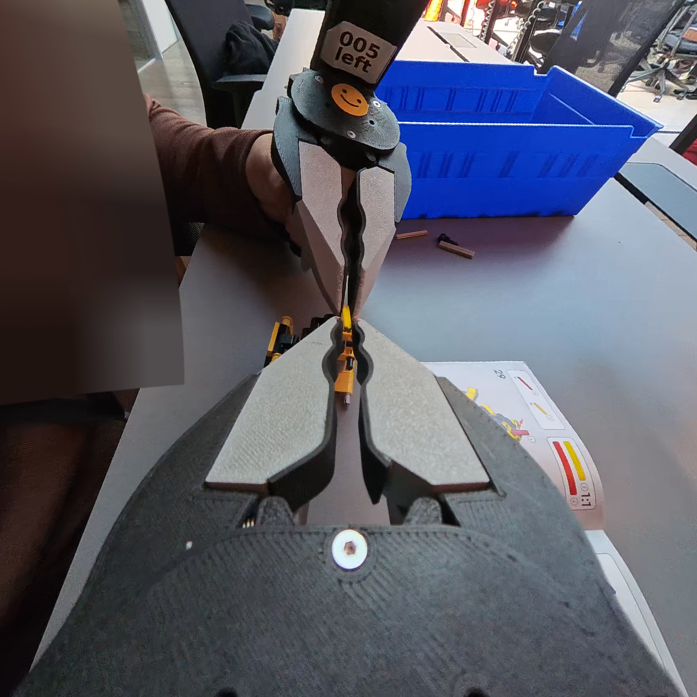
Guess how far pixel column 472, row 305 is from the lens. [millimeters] About 281 mm
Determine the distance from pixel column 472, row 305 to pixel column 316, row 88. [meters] About 0.209 m
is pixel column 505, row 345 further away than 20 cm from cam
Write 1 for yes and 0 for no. 1
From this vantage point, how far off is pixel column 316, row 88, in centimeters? About 18.0 cm
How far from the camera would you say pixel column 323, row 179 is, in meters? About 0.168 m
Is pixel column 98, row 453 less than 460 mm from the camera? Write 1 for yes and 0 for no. 1
